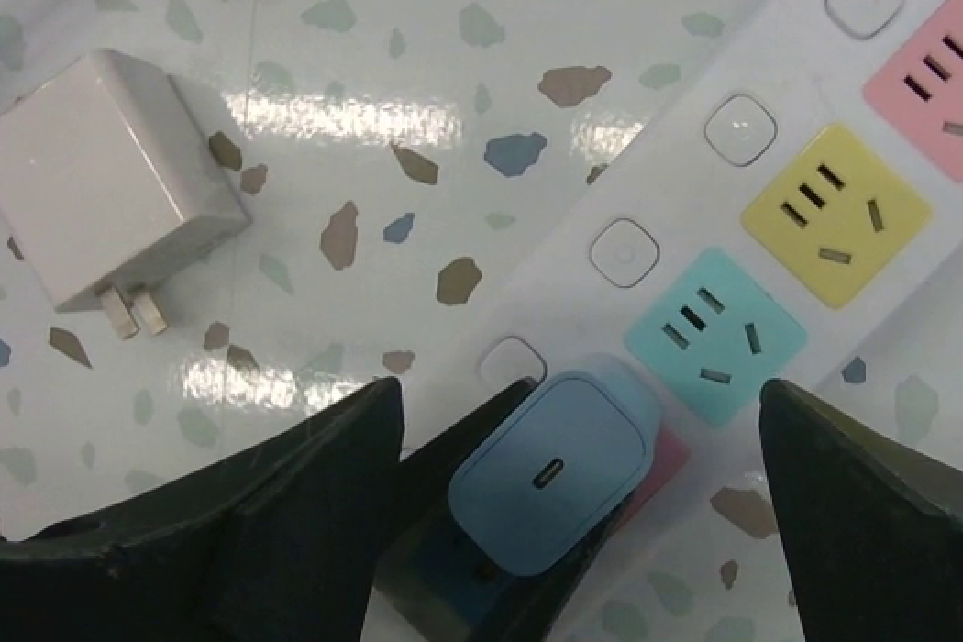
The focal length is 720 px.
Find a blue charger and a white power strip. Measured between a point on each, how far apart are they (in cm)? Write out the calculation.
Blue charger: pixel (573, 452), depth ~ 15.2 cm
White power strip: pixel (927, 43), depth ~ 17.2 cm
Gap in the image plane ~ 12.7 cm
Depth gap = 17.2 - 15.2 = 2.0 cm
Total distance = sqrt(gap in the image plane**2 + depth gap**2) = sqrt(12.7**2 + 2.0**2) = 12.9 cm
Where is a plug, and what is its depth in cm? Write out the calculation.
Location: (103, 180)
Edge pixels: (22, 253), (206, 144)
Size in pixels = sqrt((206 - 22)**2 + (253 - 144)**2) = 214 px
Physical size ~ 5.9 cm
Depth = focal length * physical size / size in pixels = 720 * 5.9 / 214 = 19.9 cm
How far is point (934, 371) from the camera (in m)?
0.20
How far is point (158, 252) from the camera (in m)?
0.21
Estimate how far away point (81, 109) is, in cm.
19.7
